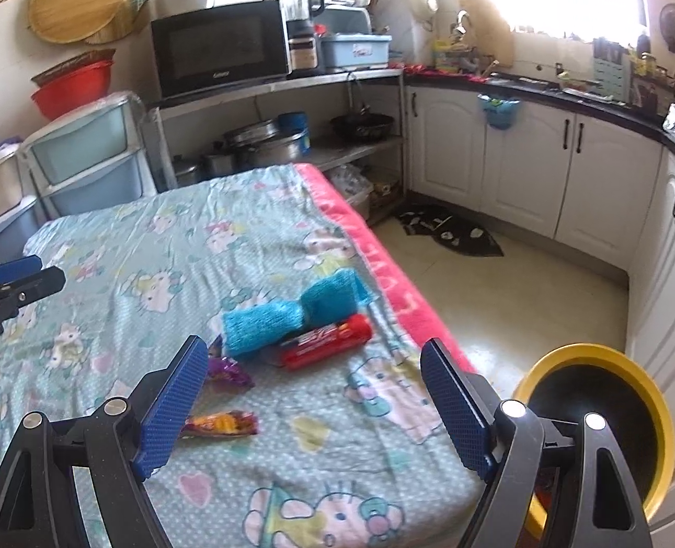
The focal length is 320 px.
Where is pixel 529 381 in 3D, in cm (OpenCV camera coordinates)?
(21.8, 12.3, 30.0)

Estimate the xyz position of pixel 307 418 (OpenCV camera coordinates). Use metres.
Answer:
(-0.025, 0.128, 0.262)

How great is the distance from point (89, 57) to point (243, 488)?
103.2 cm

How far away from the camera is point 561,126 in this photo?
0.959 m

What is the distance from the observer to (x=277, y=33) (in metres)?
0.743

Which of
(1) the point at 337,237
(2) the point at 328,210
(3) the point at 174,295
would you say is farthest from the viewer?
(2) the point at 328,210

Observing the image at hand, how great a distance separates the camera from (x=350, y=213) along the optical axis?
560mm

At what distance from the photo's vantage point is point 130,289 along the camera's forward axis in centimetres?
41.8

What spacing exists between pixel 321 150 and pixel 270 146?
37.4 centimetres

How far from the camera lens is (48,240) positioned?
1.913 ft

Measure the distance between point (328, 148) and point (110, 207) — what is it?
0.976 meters

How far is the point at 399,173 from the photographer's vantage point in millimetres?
1668

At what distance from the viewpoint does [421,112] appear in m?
1.409

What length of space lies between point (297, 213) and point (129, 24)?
1.054 m

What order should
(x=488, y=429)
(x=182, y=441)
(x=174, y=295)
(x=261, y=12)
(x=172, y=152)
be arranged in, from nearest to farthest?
(x=488, y=429), (x=182, y=441), (x=174, y=295), (x=261, y=12), (x=172, y=152)

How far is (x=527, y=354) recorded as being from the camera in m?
0.918

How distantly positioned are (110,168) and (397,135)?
1.326 meters

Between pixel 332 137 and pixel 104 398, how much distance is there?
5.042 feet

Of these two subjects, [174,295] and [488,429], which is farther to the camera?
[174,295]

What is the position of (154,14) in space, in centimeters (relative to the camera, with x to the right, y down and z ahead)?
(-51.7, -75.1, 58.2)

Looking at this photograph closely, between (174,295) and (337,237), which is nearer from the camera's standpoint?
(174,295)

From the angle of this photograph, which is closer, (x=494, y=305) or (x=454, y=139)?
(x=494, y=305)

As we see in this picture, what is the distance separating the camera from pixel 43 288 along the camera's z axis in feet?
0.480
